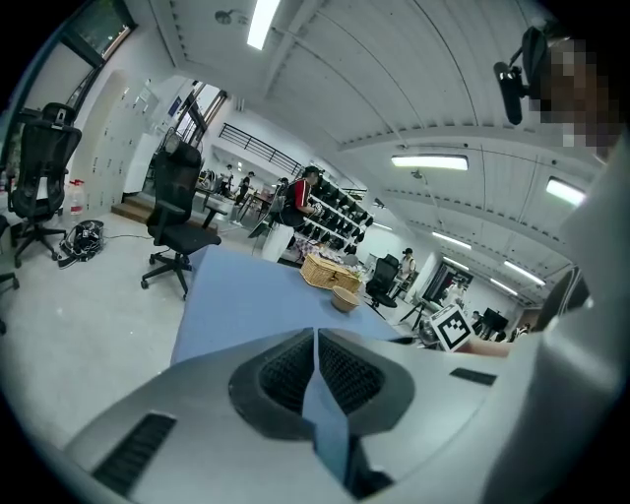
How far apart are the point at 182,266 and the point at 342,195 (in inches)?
112.44

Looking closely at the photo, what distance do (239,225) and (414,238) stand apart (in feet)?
18.416

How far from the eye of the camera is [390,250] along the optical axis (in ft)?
15.536

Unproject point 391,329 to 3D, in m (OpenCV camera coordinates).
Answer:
(0.330, 0.315, 0.547)

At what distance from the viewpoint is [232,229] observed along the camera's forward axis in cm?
294.3

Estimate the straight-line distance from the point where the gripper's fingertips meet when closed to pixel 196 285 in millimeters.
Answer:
321

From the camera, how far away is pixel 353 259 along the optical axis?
3.217 meters

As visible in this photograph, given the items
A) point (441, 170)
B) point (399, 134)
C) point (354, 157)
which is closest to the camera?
point (399, 134)

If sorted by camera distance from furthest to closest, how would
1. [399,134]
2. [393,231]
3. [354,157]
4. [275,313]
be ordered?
[393,231]
[354,157]
[399,134]
[275,313]

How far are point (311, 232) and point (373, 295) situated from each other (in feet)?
5.340

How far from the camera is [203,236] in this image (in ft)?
3.759

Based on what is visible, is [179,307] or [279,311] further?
[179,307]

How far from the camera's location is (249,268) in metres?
0.493

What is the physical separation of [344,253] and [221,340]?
347.7 cm

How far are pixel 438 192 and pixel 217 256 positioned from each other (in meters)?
3.881

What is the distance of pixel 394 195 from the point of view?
144.61 inches

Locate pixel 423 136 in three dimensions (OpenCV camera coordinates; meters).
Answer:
(1.458, -1.566, 1.371)

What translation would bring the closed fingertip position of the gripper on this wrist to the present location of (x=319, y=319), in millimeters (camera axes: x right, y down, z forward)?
(10, 132, 296)

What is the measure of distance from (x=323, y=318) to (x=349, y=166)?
3828 mm

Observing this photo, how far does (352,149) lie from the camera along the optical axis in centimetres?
255.7

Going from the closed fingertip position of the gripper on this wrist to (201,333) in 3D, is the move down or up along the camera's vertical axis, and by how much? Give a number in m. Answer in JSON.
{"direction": "down", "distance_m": 0.076}

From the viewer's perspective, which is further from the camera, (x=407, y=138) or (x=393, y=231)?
(x=393, y=231)

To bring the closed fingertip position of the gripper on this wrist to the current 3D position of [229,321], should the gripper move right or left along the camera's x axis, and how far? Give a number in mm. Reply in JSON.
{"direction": "left", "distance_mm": 168}

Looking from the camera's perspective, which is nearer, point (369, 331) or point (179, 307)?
point (369, 331)

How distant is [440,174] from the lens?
198.9 cm

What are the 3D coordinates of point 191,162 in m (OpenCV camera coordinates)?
(-1.074, -0.814, 0.966)

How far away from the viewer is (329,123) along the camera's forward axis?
7.697 feet
